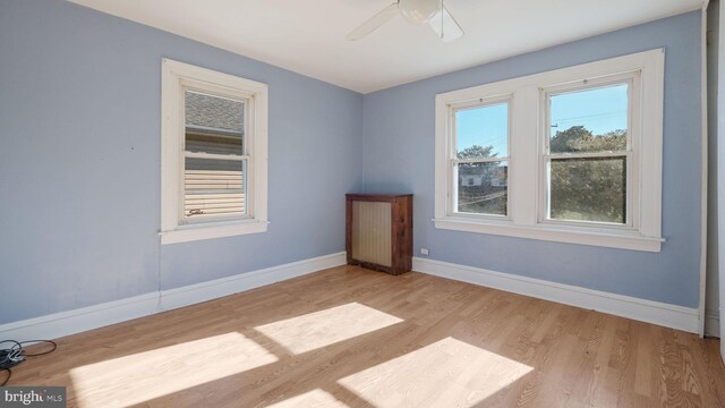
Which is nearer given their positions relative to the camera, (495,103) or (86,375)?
(86,375)

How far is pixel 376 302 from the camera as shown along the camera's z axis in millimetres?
3090

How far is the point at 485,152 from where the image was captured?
12.0ft

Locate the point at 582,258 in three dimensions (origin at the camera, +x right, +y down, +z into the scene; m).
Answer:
(2.03, 0.51, 2.95)

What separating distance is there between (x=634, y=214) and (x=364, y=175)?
3100mm

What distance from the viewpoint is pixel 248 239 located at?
3.45 m

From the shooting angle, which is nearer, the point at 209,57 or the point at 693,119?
the point at 693,119

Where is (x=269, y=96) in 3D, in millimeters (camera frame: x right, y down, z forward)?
(-1045, -1197, 3582)

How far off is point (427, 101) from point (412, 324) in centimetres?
270

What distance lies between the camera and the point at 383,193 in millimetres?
4465

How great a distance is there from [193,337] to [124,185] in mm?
1365

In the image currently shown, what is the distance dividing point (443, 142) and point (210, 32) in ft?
8.74

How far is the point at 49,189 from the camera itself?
231cm

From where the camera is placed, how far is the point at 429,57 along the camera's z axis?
334 cm

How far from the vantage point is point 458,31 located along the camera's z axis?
7.65 feet

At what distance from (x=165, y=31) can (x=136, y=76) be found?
0.51 meters

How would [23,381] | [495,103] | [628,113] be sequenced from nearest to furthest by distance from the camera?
[23,381] → [628,113] → [495,103]

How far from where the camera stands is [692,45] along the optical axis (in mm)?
2434

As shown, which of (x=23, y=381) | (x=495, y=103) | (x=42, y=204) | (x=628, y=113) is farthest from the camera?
(x=495, y=103)

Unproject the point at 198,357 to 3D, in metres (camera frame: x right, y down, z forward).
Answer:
(-1.06, 1.00, 2.08)

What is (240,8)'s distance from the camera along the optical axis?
2.46 m

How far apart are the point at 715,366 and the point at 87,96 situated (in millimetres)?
4664

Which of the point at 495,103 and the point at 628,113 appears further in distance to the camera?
the point at 495,103
